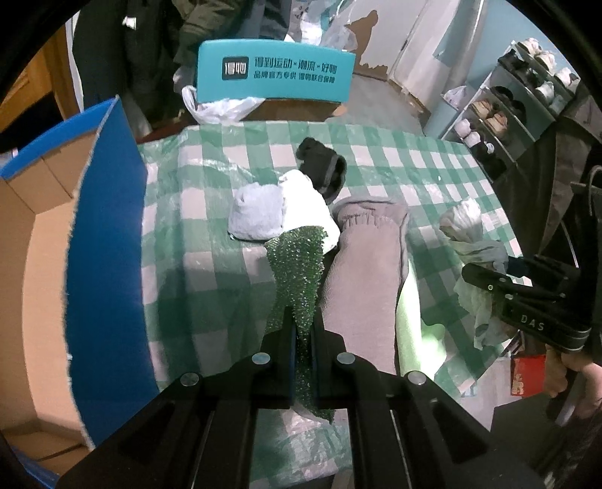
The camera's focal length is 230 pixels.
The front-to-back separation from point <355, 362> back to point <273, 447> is 6.2 cm.
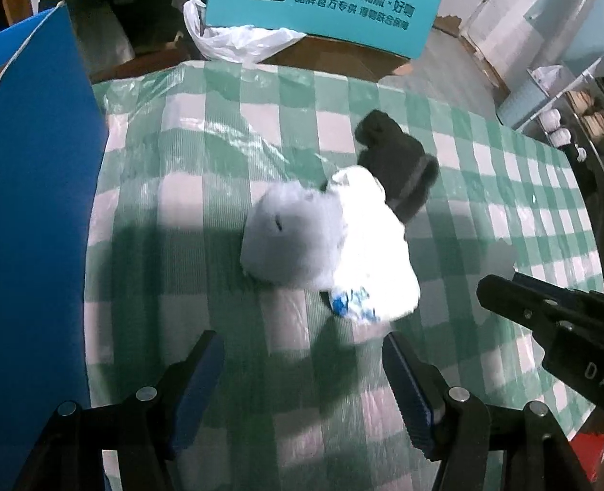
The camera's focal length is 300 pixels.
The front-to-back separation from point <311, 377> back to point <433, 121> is 9.3 cm.
